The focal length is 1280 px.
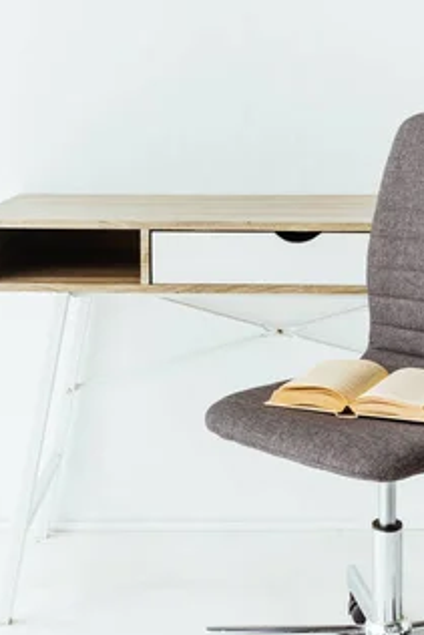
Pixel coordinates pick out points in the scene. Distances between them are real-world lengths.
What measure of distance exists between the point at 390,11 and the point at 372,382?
3.30ft

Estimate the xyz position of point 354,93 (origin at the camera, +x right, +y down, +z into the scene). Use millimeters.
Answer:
(314, -493, 2776)

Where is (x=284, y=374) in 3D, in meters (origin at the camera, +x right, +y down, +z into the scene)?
(0.17, 0.13, 2.94)

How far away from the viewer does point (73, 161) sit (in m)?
2.83

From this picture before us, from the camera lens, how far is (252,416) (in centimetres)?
202

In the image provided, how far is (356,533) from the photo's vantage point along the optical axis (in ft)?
9.59

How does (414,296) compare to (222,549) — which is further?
(222,549)

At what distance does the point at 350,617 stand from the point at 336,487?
1.69 ft

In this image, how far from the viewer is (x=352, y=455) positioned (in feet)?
6.05

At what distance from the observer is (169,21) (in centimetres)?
276

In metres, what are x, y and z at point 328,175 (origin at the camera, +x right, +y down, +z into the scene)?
(0.26, -0.31, 2.81)

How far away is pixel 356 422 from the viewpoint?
1.97 meters

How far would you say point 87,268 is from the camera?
99.4 inches

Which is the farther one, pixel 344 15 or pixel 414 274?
pixel 344 15

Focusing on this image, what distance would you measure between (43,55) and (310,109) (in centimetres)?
60

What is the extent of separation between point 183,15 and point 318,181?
1.55 feet

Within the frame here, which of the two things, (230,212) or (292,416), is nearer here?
(292,416)

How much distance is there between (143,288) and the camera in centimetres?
237

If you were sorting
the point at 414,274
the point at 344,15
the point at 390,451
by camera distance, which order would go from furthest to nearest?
the point at 344,15
the point at 414,274
the point at 390,451

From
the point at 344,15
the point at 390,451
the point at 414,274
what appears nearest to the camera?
the point at 390,451

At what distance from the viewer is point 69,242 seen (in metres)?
2.71

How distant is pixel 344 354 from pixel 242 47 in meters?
0.74

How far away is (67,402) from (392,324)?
0.85m
